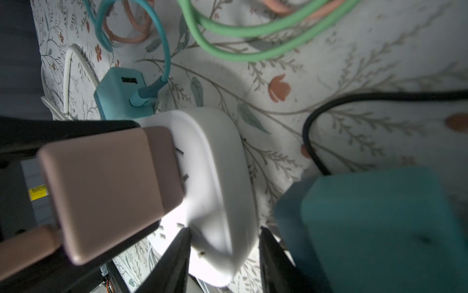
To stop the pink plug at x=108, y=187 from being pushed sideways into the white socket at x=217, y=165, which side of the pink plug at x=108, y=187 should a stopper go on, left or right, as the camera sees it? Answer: right
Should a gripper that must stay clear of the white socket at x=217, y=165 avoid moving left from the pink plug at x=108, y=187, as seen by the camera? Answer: no
